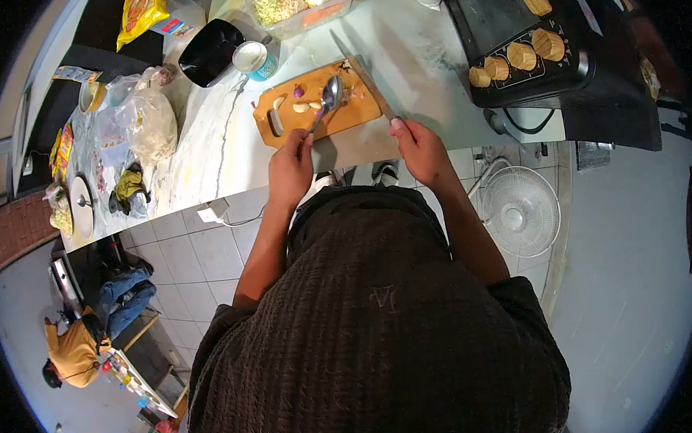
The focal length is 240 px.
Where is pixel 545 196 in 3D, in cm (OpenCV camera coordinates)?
(95.8, -10.1, 83.7)

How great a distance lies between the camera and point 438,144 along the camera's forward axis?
1.051 ft

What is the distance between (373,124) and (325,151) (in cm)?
10.8

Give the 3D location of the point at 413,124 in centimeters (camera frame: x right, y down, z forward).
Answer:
(10.4, -14.2, 33.6)

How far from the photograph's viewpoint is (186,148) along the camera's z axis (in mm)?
451

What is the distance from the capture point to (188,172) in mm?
467

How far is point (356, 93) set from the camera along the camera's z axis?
0.408 m

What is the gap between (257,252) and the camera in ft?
1.162

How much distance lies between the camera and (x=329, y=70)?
39.7cm

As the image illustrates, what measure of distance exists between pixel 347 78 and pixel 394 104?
4.12 inches

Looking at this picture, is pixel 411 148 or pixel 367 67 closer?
pixel 411 148

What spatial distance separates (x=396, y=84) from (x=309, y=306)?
423 millimetres

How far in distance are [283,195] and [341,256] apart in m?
0.145

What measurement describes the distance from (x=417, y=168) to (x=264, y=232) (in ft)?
0.809

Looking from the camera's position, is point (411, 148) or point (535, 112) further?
point (535, 112)

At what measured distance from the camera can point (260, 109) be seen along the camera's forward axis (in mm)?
421

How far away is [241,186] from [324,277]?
1.114 feet

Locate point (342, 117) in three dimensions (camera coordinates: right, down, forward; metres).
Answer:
(-0.005, -0.188, 0.424)

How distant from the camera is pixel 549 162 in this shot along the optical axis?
1182mm

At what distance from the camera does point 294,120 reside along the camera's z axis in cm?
42.7
